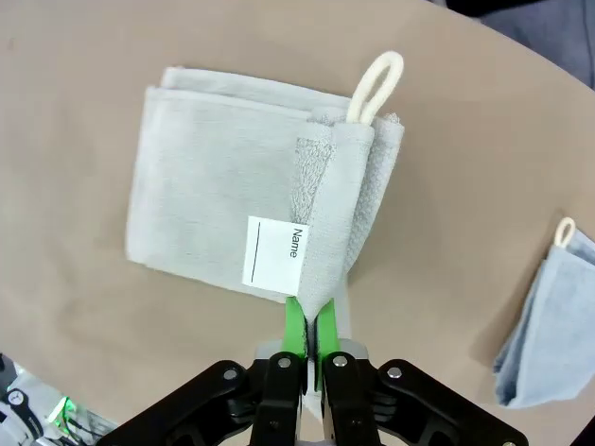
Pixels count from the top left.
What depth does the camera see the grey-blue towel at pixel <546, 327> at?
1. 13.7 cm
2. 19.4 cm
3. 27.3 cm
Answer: 3
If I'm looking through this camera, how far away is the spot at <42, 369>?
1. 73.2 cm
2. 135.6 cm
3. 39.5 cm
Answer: 3
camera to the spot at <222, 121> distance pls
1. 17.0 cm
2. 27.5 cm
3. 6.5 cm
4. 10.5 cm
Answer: 2
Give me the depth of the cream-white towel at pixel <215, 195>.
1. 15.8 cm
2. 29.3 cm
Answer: 2
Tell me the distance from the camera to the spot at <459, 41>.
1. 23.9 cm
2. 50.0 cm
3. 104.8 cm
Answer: 1
